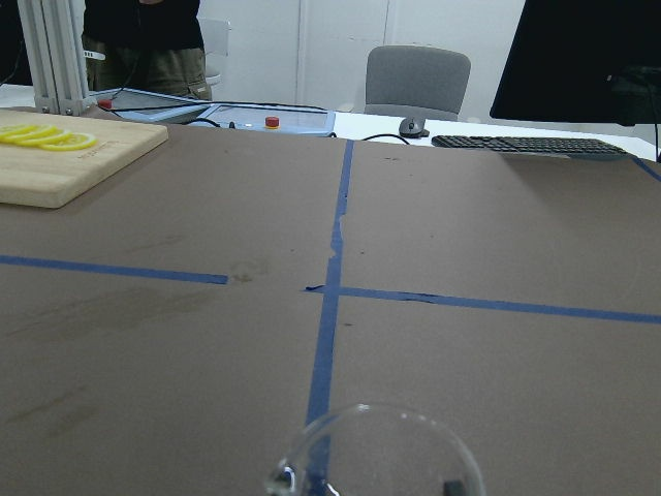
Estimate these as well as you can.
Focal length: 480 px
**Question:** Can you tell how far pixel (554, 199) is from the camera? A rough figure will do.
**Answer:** 52 centimetres

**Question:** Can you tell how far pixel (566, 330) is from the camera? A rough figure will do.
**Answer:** 30 centimetres

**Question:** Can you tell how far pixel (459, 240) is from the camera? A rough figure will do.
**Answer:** 41 centimetres

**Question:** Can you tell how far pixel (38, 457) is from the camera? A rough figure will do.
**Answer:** 20 centimetres

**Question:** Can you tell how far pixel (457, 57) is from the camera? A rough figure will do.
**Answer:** 197 centimetres

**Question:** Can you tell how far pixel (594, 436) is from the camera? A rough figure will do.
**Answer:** 23 centimetres

